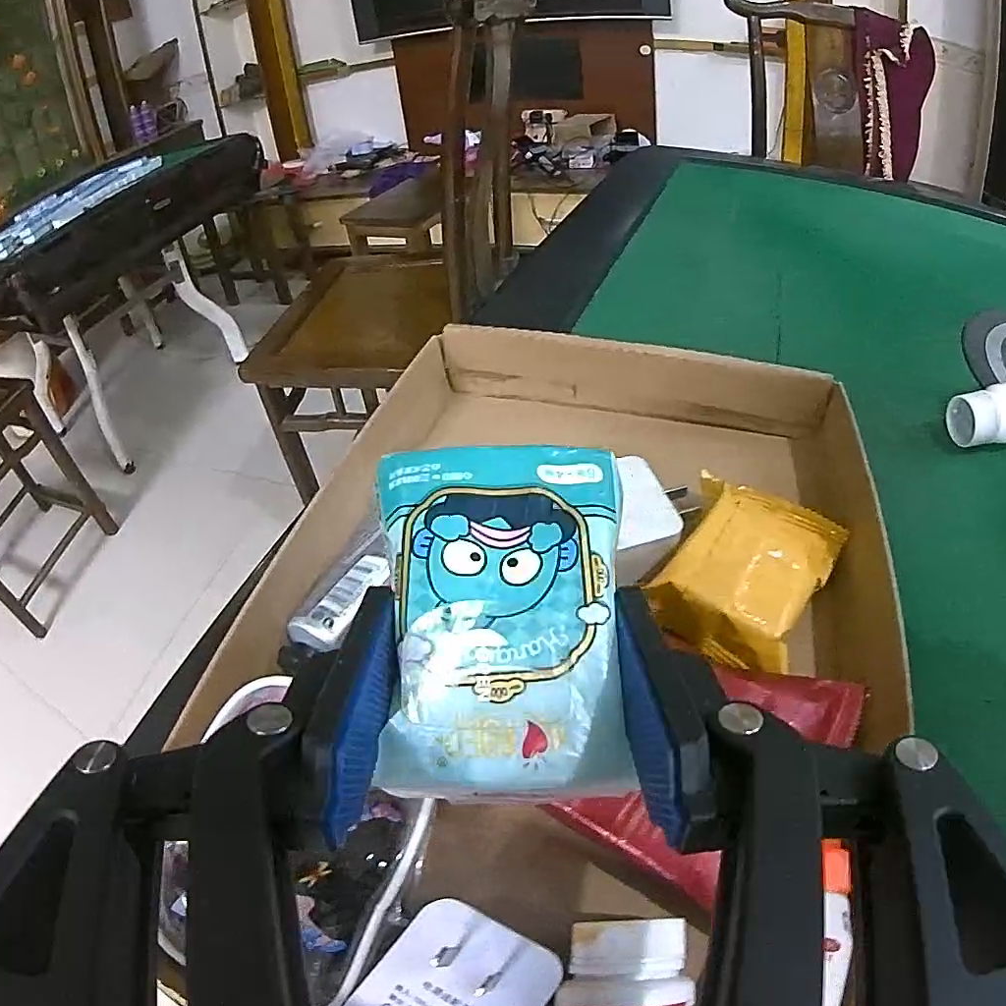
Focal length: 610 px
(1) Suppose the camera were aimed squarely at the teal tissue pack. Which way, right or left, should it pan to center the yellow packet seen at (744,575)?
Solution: Right
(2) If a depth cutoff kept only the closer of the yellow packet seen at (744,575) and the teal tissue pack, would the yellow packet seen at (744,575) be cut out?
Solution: Yes
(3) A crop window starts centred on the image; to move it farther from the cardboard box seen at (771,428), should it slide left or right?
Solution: Left
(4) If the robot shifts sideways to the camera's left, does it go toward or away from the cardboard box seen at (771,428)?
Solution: Away from
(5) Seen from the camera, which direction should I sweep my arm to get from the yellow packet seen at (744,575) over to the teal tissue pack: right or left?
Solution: Left
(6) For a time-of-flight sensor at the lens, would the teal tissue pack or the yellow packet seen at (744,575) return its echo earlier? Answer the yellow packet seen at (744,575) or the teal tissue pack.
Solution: The teal tissue pack
